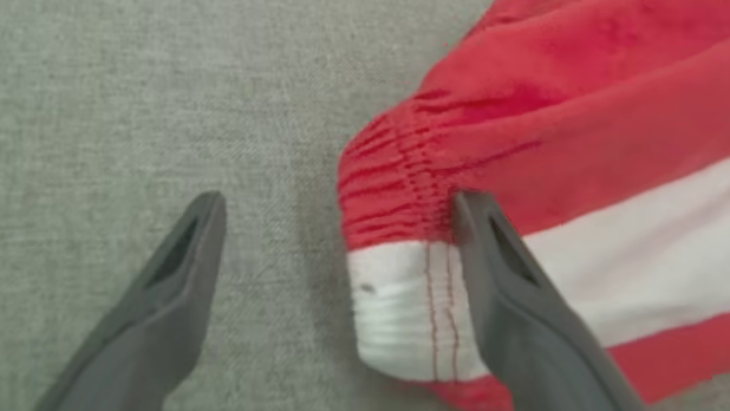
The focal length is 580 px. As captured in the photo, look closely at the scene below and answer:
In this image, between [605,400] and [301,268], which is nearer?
[605,400]

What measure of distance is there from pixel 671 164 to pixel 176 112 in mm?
103

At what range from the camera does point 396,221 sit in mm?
107

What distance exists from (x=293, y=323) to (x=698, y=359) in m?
0.08

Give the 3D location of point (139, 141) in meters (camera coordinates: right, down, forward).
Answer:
(-0.045, -0.013, 0.114)

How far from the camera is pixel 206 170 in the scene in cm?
11.6

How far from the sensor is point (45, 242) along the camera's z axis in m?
0.10

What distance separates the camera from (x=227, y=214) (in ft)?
0.37

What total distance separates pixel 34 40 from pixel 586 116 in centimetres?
11.5

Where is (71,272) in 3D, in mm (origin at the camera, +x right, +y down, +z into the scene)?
(-49, 11, 96)

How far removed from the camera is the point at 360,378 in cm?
10.7

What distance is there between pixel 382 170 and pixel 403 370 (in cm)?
3.6

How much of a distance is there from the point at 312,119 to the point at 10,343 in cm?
7.5

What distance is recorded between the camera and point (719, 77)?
0.406ft

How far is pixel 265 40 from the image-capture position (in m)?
0.14

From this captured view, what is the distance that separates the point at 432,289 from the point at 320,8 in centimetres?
9.2

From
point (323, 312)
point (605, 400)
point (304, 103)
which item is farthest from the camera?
point (304, 103)

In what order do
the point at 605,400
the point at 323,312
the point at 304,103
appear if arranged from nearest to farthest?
the point at 605,400 < the point at 323,312 < the point at 304,103

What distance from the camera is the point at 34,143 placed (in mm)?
105

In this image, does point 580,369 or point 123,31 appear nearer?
point 580,369

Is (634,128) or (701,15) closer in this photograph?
(634,128)

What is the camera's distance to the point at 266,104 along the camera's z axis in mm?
131

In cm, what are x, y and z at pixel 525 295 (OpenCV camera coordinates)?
(2.2, 1.2, 8.2)
